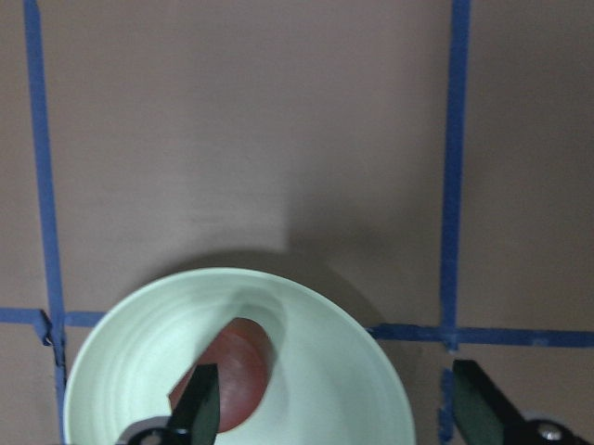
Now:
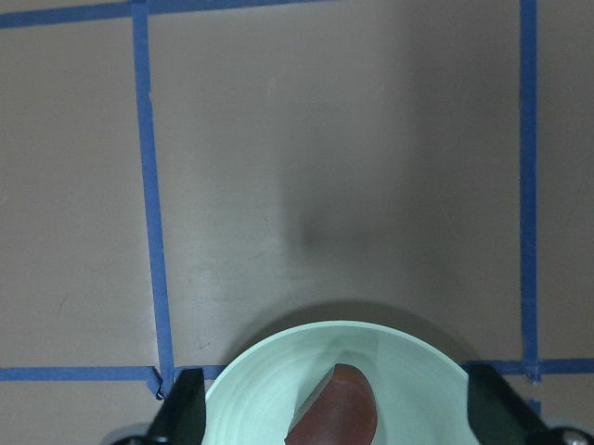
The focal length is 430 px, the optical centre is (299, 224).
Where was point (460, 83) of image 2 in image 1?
[386, 102]
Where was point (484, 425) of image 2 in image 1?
on the gripper
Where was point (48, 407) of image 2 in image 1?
out of view
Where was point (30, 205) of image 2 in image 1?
out of view
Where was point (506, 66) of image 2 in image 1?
[432, 87]
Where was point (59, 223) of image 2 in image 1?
out of view
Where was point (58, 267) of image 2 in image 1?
out of view
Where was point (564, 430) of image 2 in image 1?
on the gripper
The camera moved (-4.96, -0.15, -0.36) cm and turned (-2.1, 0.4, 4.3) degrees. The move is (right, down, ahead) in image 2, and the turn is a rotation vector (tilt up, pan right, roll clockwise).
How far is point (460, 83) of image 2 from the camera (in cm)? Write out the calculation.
Match in image 1: (386, 102)
Lens distortion: small
With the camera's turn undone = (386, 102) rotated by (2.1, -0.4, -4.3) degrees = (374, 79)
Parallax in x = 374 - 460 = -86 px
Pixels from centre = 374 - 299 = 75 px
Depth = (focal length * move right - pixels from centre * move ahead) / parallax = (430 * (-4.96) - 75 * (-0.36)) / (-86) = (-2132.8 - (-27)) / (-86) = -2105.8 / (-86) = 24.5 cm
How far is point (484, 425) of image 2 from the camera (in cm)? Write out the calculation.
Match in image 1: it moves with the camera, so can't triangulate
Estimated depth: about 13.2 cm
